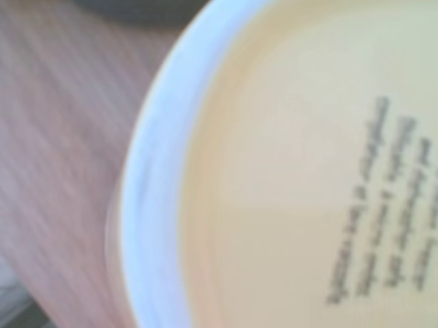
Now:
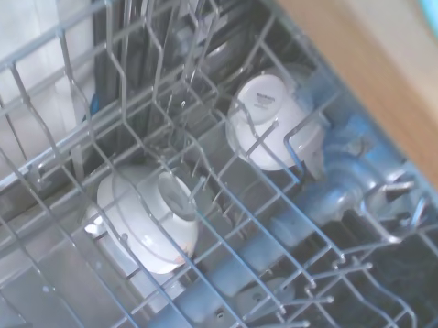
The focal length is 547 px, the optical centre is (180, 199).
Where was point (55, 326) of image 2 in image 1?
out of view
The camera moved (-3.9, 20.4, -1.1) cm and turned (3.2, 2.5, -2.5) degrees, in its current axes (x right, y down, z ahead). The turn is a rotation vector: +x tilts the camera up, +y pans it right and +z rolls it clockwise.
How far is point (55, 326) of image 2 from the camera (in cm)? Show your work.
Match in image 1: out of view, so can't triangulate
Estimated depth ≈ 72.7 cm
